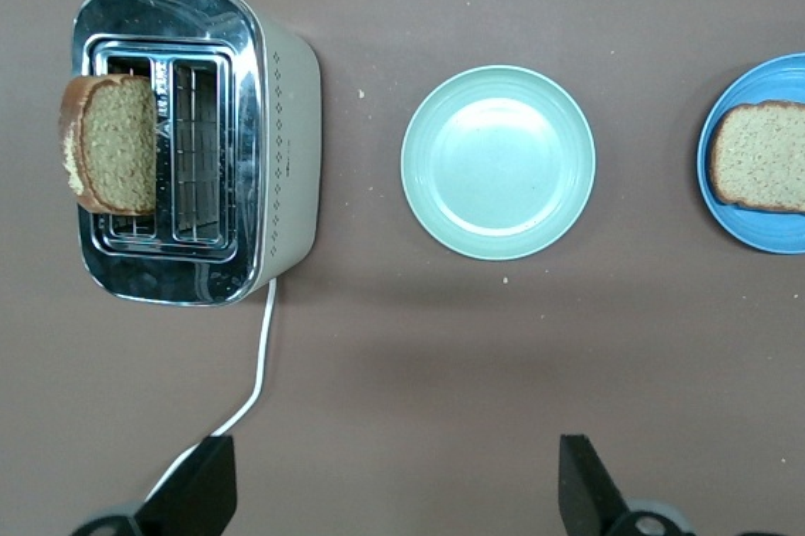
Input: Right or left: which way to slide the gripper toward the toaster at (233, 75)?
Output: For the toaster at (233, 75), it's left.
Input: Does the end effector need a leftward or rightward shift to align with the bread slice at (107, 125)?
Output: Left!
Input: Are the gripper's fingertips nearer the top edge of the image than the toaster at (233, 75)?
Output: No.
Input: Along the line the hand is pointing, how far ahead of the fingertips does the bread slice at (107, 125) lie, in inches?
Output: 9.6 inches forward.
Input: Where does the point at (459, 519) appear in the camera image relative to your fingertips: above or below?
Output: The point at (459, 519) appears below the fingertips in the camera image.
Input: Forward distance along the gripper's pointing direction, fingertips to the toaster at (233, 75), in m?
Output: 0.263 meters or so.
